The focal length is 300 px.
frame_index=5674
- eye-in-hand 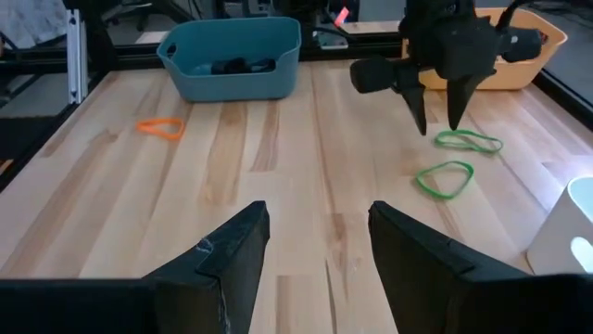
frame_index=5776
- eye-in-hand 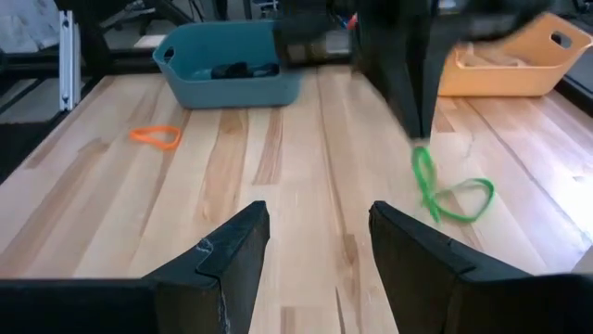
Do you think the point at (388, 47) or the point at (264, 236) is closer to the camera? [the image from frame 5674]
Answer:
point at (264, 236)
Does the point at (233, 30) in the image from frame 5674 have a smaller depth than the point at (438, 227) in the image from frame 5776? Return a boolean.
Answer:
false
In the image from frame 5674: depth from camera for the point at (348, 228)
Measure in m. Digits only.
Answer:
0.293
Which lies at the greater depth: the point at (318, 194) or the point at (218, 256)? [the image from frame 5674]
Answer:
point at (318, 194)
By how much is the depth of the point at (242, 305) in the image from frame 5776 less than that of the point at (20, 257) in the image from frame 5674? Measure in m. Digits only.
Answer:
0.207
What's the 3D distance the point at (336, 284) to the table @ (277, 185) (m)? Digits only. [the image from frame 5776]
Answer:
0.121
